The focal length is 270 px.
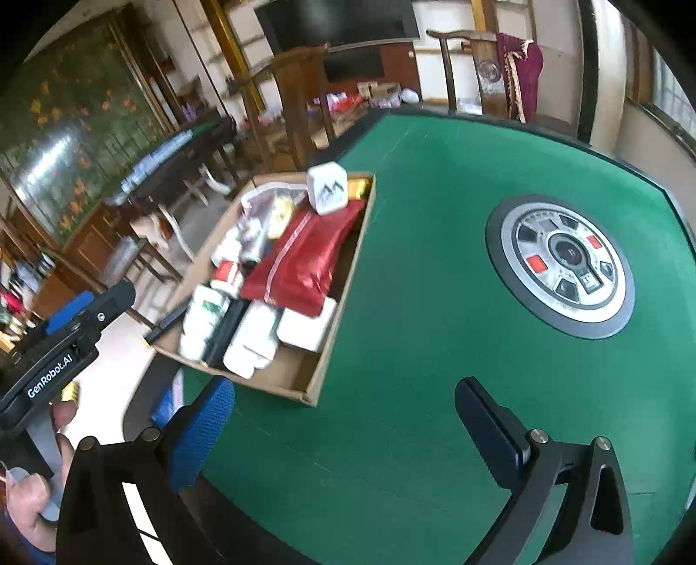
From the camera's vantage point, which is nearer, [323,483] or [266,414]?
[323,483]

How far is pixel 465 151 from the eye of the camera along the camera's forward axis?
0.393 metres

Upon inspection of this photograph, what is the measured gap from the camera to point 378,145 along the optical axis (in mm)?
460

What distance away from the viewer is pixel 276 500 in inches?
7.15

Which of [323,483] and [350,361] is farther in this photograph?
[350,361]

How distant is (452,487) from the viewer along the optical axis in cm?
15.7

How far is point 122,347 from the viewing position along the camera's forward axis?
1.442m

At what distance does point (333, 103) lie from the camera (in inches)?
71.44

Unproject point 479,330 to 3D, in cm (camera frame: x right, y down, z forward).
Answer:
(12.4, 2.8, 22.4)

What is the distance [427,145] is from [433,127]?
0.325 ft

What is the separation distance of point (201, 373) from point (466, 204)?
39.7 centimetres

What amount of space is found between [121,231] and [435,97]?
304.7cm

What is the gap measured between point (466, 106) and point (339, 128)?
3.141 ft

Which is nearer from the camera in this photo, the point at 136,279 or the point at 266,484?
the point at 266,484

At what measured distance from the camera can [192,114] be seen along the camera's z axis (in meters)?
2.172

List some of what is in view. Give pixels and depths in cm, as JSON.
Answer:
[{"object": "table", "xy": [435, 304], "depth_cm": 24.9}, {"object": "box", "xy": [344, 278], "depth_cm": 25.5}, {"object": "red pouch", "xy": [305, 257], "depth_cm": 24.8}, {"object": "round disc", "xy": [566, 257], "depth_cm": 23.3}]

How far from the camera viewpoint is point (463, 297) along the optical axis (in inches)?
9.68

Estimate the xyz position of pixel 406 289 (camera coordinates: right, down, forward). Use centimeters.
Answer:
(6.3, -1.1, 26.7)
